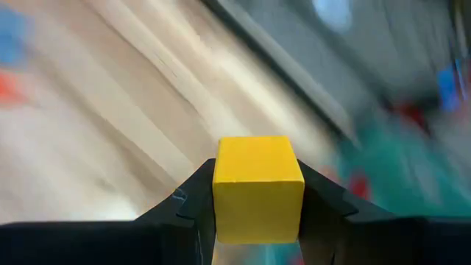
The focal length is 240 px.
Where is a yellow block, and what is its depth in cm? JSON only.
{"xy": [257, 179], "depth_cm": 7.5}
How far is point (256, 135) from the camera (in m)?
0.35
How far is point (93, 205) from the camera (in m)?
0.28
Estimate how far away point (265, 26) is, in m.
0.43
